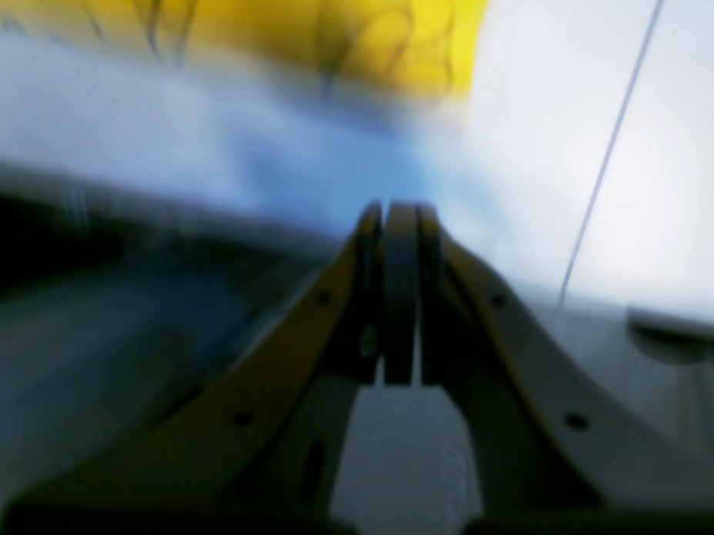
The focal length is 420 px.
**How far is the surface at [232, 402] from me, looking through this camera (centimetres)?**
I'd estimate 6.3 centimetres.

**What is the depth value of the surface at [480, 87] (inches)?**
Somewhere near 6.0 inches.

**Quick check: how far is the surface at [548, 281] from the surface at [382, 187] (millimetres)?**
79 millimetres

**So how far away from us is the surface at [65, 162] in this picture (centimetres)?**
The surface at [65, 162] sits about 21.6 centimetres away.

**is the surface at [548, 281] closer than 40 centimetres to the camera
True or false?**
True.

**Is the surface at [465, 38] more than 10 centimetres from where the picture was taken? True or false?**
True.

